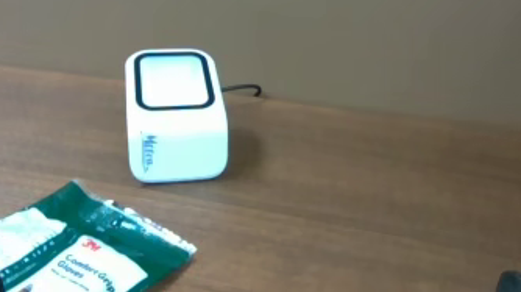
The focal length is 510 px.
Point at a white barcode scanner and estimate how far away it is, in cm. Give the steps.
Location: (178, 124)
Edge pixels: (126, 116), (224, 113)
Size in pixels = sqrt((224 - 126)^2 + (116 - 113)^2) = 98 px
Real size: about 8.7 cm
Distance from the camera = focal length * real size / size in pixels = 510 * 8.7 / 98 = 45.3 cm
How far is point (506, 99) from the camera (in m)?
0.591
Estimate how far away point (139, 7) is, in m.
0.631
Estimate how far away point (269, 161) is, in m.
0.504
